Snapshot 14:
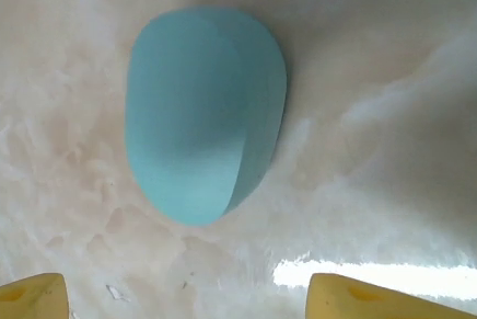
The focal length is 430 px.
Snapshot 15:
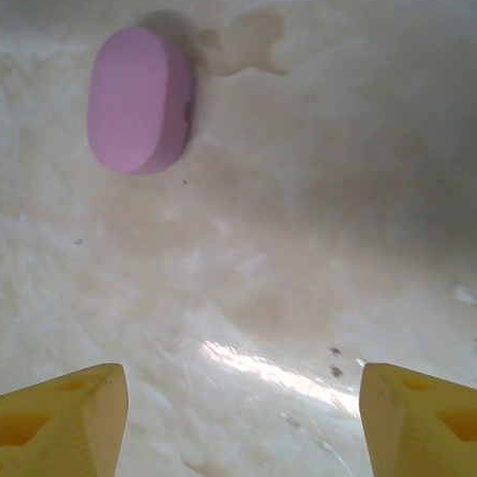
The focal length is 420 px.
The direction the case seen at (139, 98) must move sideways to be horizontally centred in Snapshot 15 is right.
